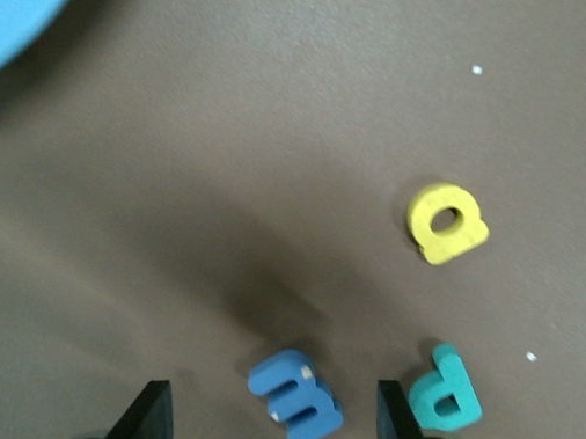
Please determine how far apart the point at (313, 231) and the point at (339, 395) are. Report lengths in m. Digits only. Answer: 0.068
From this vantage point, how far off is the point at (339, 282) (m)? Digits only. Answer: 0.165
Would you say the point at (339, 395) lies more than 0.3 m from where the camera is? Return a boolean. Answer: false
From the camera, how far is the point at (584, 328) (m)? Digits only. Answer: 0.169
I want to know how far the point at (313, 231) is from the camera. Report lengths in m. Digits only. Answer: 0.161
